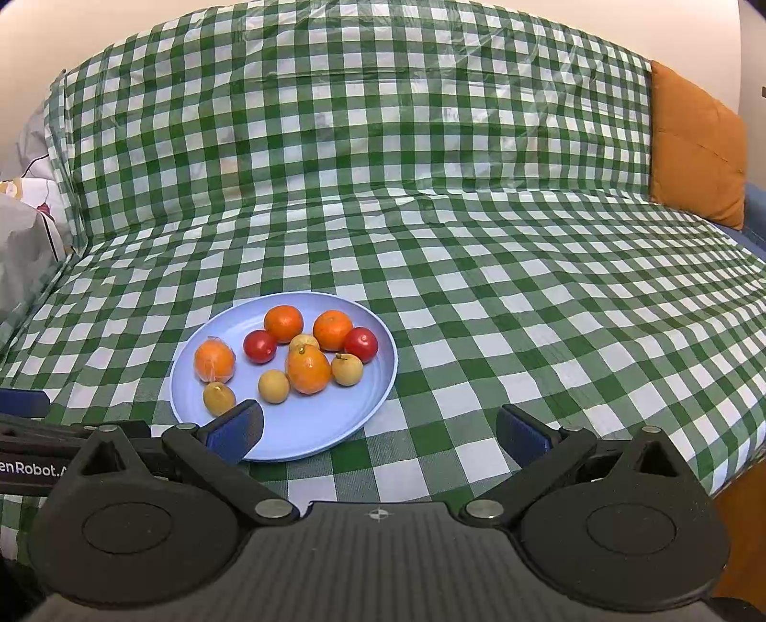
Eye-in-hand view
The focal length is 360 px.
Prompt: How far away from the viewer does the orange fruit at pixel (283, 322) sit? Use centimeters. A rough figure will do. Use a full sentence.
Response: The z-distance from the camera to the orange fruit at pixel (283, 322) is 33 cm.

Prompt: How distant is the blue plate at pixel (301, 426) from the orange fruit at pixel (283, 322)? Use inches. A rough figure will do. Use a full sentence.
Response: A straight line from the orange fruit at pixel (283, 322) to the blue plate at pixel (301, 426) would be 4 in long.

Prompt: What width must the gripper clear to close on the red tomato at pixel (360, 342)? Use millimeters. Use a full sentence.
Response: The red tomato at pixel (360, 342) is approximately 30 mm in width.

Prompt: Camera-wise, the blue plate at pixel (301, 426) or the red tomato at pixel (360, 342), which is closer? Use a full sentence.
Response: Measured from the camera, the closer of the blue plate at pixel (301, 426) and the red tomato at pixel (360, 342) is the blue plate.

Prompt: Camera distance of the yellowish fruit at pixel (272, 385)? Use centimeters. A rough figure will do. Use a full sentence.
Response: The estimated depth of the yellowish fruit at pixel (272, 385) from the camera is 27 cm.

